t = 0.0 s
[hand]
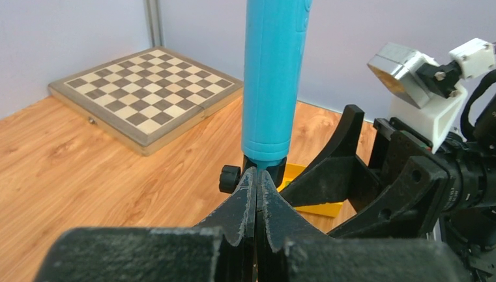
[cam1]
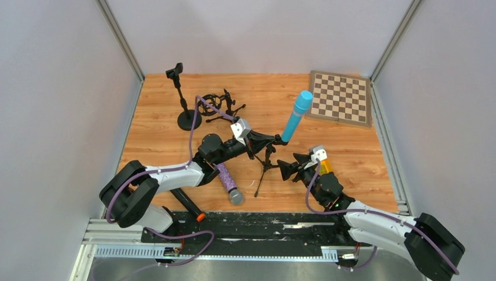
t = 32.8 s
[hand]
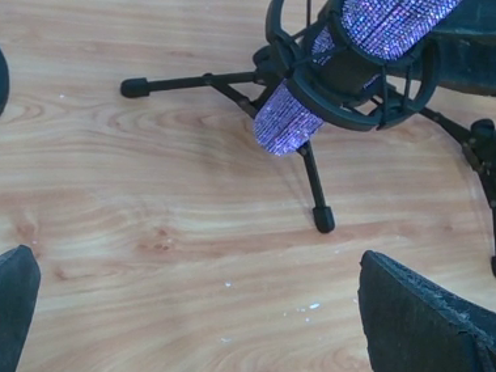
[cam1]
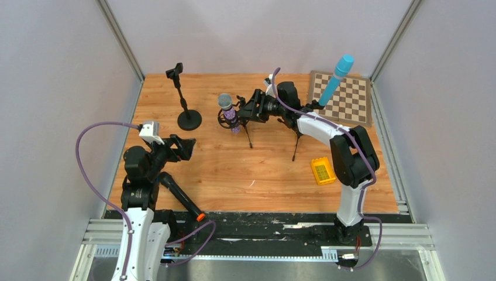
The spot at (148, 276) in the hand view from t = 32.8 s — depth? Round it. 0.38 m.
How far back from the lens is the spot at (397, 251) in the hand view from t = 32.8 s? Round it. 0.49 m.
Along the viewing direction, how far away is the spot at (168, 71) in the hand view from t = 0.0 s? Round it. 0.60 m.
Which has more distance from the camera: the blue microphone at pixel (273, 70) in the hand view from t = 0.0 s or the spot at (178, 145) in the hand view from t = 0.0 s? The spot at (178, 145) in the hand view from t = 0.0 s.
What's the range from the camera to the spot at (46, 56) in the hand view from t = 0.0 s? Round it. 0.57 m.
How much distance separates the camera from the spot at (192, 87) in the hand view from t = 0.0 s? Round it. 0.56 m.
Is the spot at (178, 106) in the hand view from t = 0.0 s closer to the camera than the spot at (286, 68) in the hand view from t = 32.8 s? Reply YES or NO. NO.
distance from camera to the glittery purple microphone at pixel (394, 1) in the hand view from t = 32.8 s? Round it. 0.26 m.
